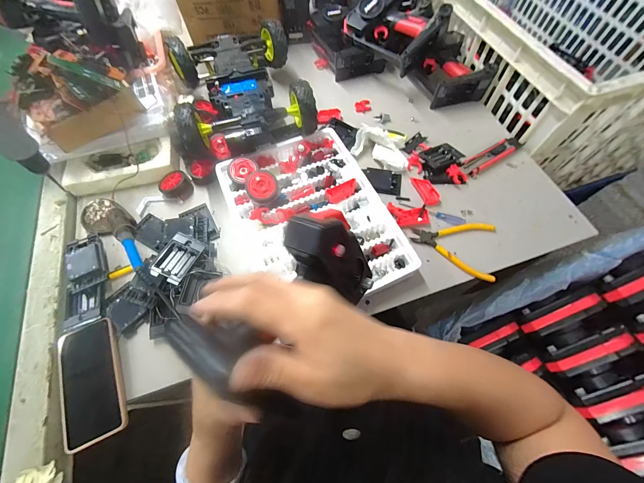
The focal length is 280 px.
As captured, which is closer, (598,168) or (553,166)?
(553,166)

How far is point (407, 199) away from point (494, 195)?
17.1 centimetres

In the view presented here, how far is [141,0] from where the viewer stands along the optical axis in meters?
0.691

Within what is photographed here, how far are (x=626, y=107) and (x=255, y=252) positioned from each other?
2.604 feet

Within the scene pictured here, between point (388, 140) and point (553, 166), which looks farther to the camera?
point (553, 166)

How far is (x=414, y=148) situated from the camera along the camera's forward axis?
0.600 meters

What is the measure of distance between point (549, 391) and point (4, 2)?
0.963 metres

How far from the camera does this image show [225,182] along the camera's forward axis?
530mm

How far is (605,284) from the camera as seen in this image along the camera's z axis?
521 mm

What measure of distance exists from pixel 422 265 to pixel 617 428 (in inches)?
17.67

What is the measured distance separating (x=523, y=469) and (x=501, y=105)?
2.250 feet

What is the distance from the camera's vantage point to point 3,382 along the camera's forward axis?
0.397 m

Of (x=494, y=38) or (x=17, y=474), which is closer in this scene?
(x=17, y=474)

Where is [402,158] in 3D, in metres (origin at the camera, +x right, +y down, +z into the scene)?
(0.166, -0.172, 0.576)

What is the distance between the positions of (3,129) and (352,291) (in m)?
0.407

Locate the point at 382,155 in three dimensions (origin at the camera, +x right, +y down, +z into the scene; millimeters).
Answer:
(127, -181, 585)

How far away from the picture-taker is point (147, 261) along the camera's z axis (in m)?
0.459

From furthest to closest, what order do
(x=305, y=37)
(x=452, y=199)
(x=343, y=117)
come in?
1. (x=305, y=37)
2. (x=343, y=117)
3. (x=452, y=199)

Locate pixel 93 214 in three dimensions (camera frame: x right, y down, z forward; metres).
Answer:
(-0.427, -0.051, 0.520)

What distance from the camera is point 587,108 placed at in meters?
0.510

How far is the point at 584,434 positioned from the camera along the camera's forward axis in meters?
0.238

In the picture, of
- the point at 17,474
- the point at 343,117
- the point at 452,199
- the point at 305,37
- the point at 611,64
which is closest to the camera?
the point at 17,474

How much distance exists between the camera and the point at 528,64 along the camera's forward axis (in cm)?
55.1
